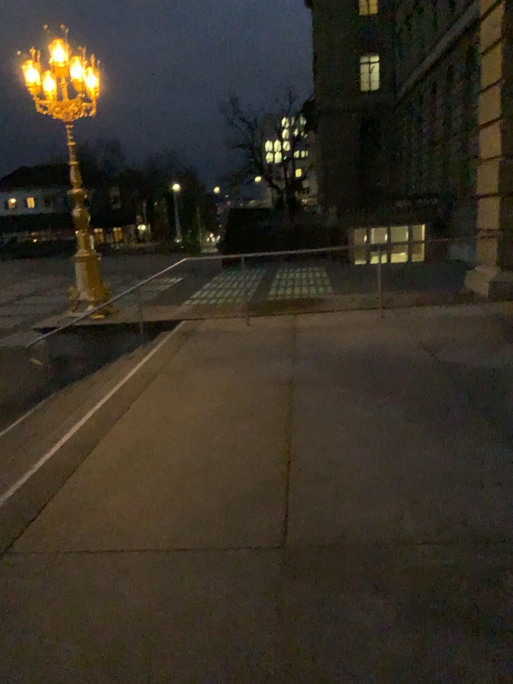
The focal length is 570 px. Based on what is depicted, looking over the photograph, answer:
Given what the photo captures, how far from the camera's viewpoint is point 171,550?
2734mm

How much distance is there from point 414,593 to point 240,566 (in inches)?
29.8

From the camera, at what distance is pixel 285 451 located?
12.3 feet

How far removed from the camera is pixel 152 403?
16.1 ft

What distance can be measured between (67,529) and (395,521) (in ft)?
5.57

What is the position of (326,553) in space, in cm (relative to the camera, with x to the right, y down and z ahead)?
(32, 100, 261)

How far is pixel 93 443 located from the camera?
13.6 ft

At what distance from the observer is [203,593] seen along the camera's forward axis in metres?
2.40

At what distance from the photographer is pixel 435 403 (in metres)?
4.39

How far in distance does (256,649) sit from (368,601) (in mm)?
495

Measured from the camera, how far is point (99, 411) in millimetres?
4961

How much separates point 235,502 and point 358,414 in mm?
1501

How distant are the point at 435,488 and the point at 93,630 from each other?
187cm

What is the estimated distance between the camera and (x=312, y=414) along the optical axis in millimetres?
4379

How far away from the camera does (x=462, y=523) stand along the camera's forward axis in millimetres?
2756

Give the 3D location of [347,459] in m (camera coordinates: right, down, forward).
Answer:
(0.58, 0.78, 3.57)

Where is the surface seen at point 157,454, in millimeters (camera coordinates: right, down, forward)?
(-661, 810, 3854)

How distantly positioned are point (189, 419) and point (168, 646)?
2391 millimetres
